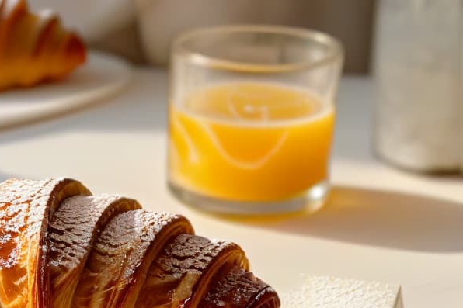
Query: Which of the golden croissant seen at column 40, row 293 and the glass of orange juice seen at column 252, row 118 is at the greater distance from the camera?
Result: the glass of orange juice
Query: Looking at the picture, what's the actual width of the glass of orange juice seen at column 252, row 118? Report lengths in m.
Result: 0.083 meters
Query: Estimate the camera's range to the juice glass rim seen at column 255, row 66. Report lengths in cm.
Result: 68.7 centimeters
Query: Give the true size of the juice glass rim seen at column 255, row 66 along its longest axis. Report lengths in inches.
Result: 3.0 inches
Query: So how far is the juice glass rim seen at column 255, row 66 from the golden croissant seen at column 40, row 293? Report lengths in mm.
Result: 195 millimeters
